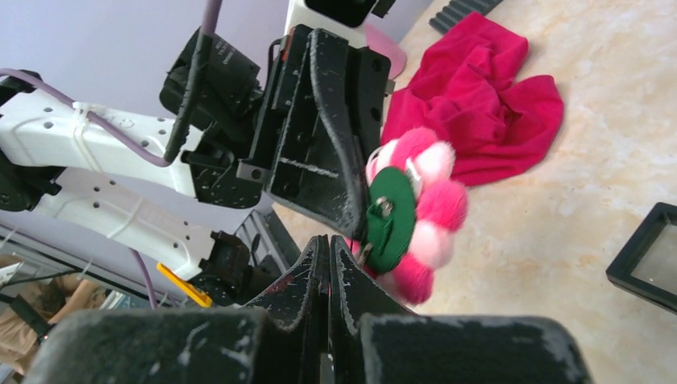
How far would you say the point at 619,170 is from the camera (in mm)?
310

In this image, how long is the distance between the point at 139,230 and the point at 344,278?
41.0 centimetres

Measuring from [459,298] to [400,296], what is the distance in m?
0.263

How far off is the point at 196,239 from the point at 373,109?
0.361 m

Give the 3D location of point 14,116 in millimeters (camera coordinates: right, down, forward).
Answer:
(-296, -69, 314)

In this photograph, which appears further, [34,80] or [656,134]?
[34,80]

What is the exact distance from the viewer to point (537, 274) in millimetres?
311

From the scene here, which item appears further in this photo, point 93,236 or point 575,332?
point 93,236

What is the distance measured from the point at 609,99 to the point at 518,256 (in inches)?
7.52

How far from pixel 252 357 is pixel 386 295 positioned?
55mm

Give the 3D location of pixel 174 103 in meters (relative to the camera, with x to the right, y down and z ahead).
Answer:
(-0.127, -0.068, 0.266)

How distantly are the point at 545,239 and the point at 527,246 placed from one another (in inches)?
0.66

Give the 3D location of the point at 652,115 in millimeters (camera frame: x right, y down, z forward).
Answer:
(288, -70, 316)

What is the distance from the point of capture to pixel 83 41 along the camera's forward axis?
606mm

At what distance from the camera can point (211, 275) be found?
46.5 centimetres

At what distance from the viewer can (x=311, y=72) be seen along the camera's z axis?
187 mm

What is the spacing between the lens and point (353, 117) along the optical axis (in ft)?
0.631

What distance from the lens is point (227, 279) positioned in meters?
0.478

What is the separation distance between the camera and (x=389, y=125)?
1.731ft

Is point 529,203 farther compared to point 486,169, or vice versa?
point 486,169

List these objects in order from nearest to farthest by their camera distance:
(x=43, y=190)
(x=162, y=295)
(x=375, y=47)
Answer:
(x=43, y=190)
(x=375, y=47)
(x=162, y=295)

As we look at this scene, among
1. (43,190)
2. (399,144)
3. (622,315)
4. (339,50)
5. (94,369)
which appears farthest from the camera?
(43,190)

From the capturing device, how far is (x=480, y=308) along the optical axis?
33.0 cm
